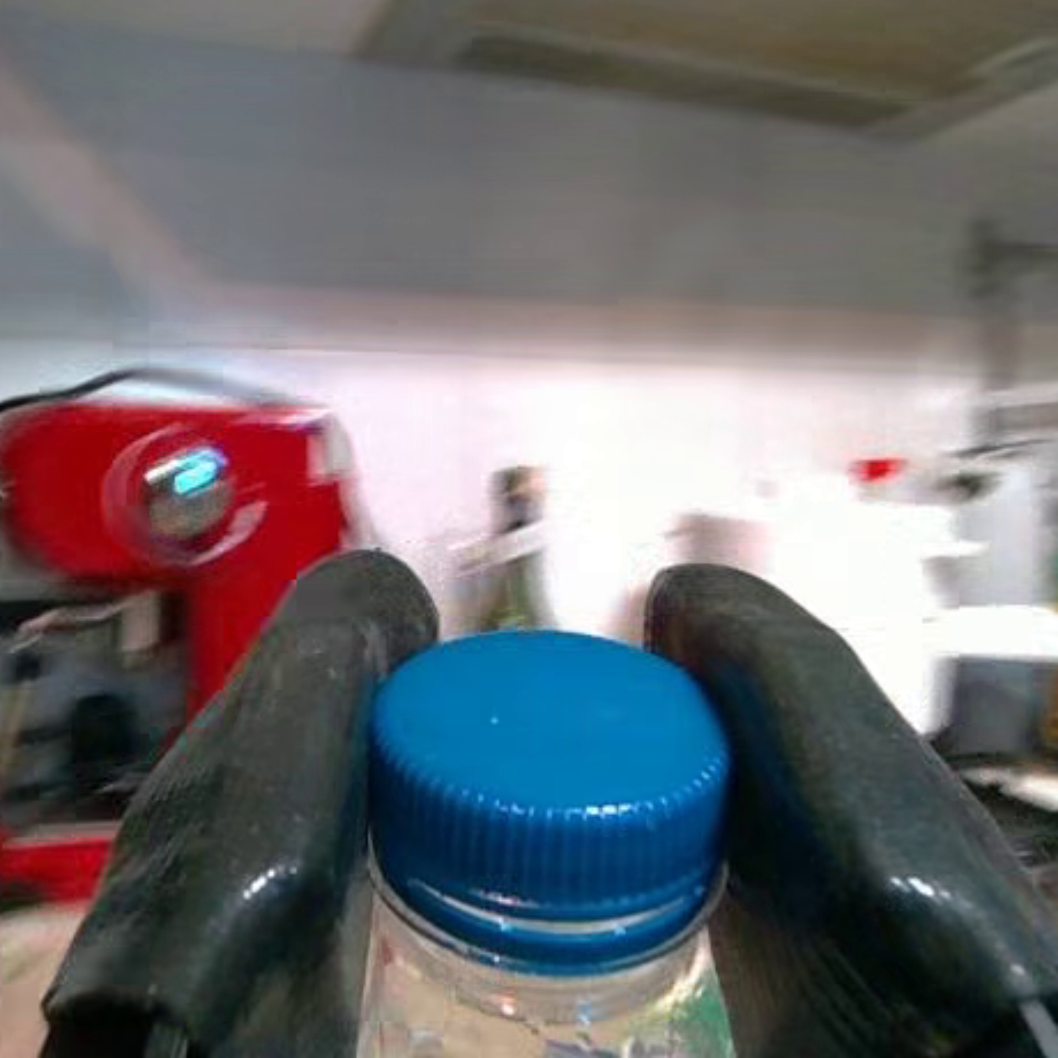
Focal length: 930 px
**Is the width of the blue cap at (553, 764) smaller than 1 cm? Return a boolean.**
False

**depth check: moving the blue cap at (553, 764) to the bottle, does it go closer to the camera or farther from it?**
Farther

